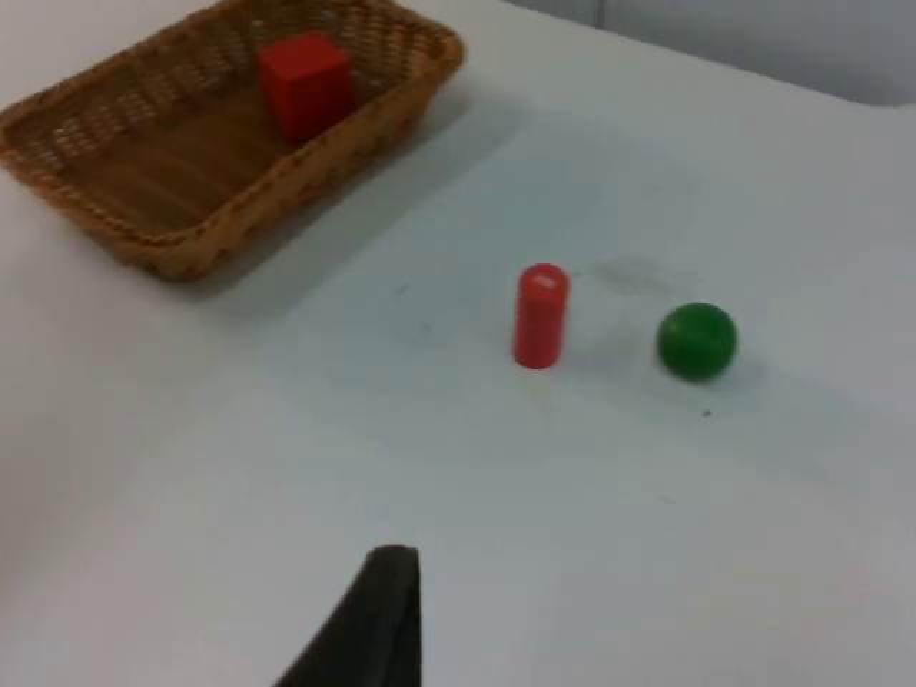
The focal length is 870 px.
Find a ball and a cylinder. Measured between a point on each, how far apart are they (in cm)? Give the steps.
Ball: pixel (696, 342), depth ≈ 48.0 cm
Cylinder: pixel (540, 317), depth ≈ 47.5 cm
Gap in the image plane ≈ 8.7 cm
Depth gap = 48.0 - 47.5 = 0.5 cm
Distance = √(gap in the image plane² + depth gap²) = √(8.7² + 0.5²) = 8.7 cm
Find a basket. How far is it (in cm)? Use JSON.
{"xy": [172, 258], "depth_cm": 49.8}
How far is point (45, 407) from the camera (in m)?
0.490
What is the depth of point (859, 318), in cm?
53.5
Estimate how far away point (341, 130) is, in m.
0.556
